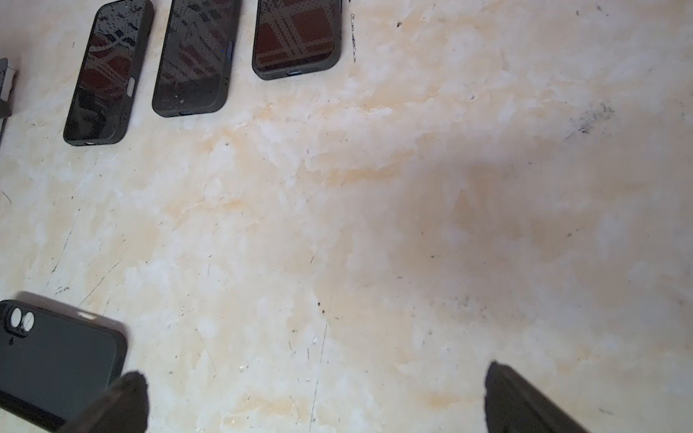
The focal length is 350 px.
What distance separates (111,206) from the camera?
0.289 m

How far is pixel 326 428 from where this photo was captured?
20.6cm

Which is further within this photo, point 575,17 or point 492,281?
point 575,17

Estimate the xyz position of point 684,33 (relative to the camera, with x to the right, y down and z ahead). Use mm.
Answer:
(187, -96, 207)

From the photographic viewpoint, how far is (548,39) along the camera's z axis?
22.5 cm

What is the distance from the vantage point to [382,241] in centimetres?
22.3

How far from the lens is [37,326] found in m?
0.276

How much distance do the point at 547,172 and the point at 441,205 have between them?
6.0cm

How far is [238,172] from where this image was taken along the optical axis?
26.2 cm

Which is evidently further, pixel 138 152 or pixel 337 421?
pixel 138 152

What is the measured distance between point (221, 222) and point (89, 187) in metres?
0.155

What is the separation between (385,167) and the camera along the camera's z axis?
23.3 cm

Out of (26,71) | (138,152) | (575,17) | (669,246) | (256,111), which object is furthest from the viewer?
(26,71)

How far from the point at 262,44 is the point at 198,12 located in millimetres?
87

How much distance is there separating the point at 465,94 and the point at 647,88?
0.093m

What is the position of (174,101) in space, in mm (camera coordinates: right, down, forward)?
(-150, -94, 286)

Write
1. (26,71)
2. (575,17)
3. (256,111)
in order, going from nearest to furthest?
(575,17) → (256,111) → (26,71)

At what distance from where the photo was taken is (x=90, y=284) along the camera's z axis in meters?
0.276

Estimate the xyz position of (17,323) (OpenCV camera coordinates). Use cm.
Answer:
(-29.3, 8.9, 28.7)

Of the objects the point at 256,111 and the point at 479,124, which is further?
the point at 256,111

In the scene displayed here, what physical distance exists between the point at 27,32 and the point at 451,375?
22.79 inches

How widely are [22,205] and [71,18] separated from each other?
0.704 feet

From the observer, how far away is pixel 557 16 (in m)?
0.227
